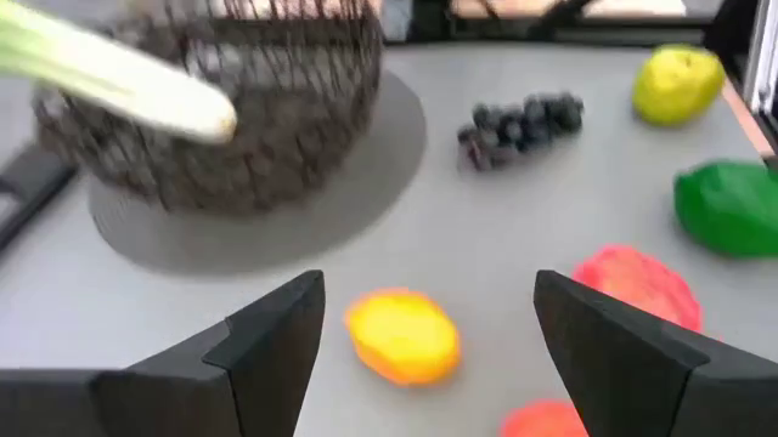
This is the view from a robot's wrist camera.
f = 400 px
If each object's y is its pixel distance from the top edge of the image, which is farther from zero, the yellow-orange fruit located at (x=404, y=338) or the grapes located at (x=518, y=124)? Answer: the yellow-orange fruit
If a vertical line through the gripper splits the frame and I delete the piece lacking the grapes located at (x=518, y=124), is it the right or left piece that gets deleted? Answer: left
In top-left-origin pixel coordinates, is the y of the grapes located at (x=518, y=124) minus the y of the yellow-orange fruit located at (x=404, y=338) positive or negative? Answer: negative
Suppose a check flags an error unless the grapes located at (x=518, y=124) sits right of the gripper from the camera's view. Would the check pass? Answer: yes
